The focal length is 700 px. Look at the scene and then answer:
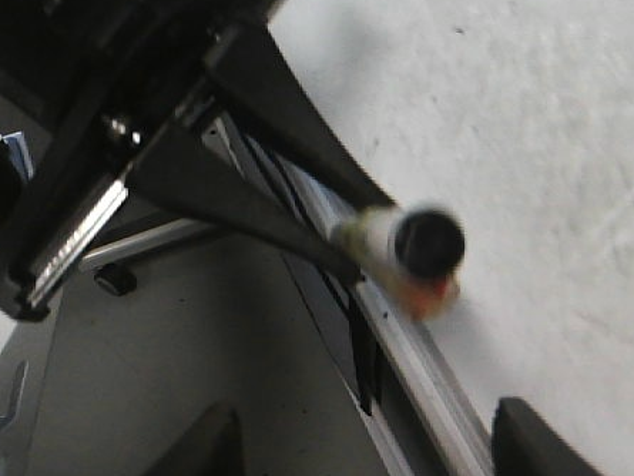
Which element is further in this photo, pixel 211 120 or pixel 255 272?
pixel 255 272

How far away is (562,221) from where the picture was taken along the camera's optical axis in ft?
0.726

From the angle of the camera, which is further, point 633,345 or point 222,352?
point 222,352

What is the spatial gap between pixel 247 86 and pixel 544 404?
135 mm

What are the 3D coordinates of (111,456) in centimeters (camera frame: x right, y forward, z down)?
(-35.5, 123.9, 38.1)

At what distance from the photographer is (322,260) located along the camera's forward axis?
20.1 cm

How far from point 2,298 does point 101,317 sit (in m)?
1.235

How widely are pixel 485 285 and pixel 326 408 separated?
0.995 metres

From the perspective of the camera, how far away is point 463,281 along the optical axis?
24.8cm

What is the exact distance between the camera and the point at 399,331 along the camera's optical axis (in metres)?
0.265

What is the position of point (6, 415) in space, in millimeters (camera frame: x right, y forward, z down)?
(-195, 457, 112)

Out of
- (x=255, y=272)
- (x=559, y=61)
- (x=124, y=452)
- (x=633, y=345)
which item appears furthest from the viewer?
(x=255, y=272)

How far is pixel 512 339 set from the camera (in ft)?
0.756

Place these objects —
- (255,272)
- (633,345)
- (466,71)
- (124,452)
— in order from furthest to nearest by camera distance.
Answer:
(255,272) → (124,452) → (466,71) → (633,345)

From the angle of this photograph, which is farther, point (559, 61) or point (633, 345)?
point (559, 61)

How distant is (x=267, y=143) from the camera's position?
0.222 meters

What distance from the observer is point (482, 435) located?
0.233 metres

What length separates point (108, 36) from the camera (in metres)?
0.193

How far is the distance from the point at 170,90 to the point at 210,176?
3.0 cm

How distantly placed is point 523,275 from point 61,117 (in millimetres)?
150

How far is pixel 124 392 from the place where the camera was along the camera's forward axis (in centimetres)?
129.8

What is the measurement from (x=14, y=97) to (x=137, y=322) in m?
1.203

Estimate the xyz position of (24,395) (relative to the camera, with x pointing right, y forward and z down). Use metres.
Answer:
(-0.185, 0.459, 0.100)
